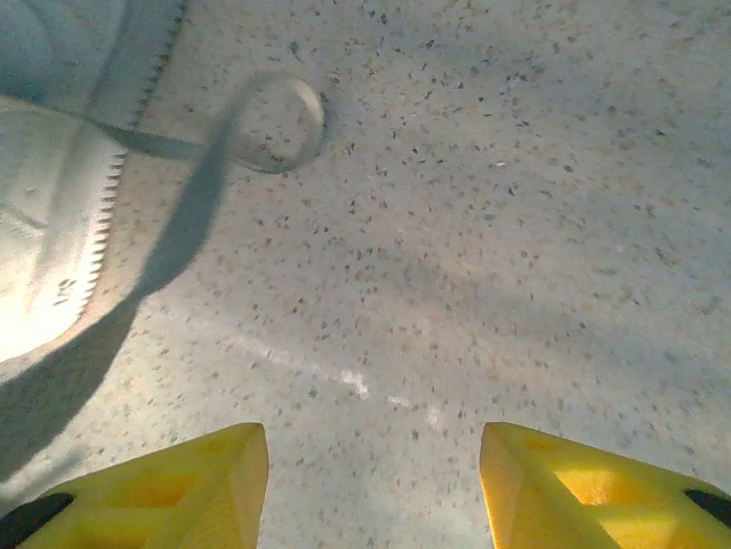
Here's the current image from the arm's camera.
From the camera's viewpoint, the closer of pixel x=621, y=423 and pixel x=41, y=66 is pixel x=41, y=66.
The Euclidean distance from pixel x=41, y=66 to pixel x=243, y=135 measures 6.7 cm.
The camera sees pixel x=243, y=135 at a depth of 17.9 cm.
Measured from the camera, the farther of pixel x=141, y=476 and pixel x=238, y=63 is pixel x=238, y=63.
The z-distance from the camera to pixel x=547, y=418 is 19.6 cm.
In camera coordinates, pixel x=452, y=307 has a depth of 18.8 cm.
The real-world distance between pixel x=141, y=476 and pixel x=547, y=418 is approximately 17.2 cm.
